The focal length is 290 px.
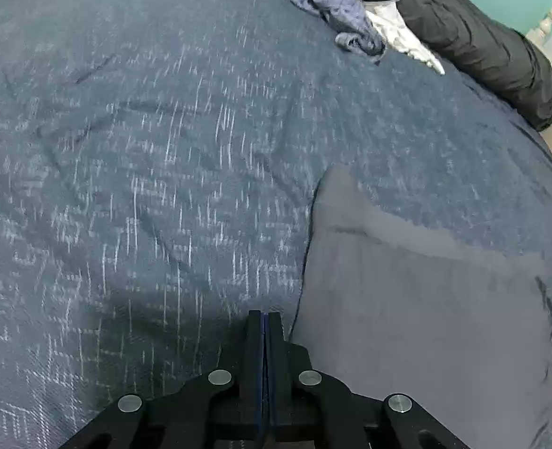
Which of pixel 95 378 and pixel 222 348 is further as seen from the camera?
pixel 222 348

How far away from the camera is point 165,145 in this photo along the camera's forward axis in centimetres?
14.8

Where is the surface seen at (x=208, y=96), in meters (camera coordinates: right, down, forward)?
(-0.044, -0.087, 0.180)

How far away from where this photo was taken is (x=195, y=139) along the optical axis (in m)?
0.16

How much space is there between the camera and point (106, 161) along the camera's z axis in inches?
5.10

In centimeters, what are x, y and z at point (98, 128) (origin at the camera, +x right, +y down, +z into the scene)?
(-10.0, -5.6, 13.8)

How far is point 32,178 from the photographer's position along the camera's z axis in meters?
0.11

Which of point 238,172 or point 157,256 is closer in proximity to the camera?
point 157,256

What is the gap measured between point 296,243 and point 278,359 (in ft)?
0.24

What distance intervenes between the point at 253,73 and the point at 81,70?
135 millimetres

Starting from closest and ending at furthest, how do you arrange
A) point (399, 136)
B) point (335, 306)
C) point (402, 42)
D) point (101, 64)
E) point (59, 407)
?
point (59, 407) < point (335, 306) < point (101, 64) < point (399, 136) < point (402, 42)

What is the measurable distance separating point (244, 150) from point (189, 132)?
34 mm

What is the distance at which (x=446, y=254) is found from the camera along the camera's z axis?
0.20m

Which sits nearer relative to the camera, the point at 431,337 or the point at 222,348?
the point at 222,348

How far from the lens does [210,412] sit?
6.1 cm

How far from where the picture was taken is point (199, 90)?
0.592ft

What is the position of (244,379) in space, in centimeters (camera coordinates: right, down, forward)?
(-0.8, 4.3, 7.3)

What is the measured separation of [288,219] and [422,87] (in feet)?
1.30

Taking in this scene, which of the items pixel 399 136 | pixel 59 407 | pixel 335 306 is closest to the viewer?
pixel 59 407

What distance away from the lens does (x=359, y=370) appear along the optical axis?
0.420 ft

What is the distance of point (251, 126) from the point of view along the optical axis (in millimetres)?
179

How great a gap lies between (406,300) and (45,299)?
0.19 meters

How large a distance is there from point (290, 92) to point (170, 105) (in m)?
0.10
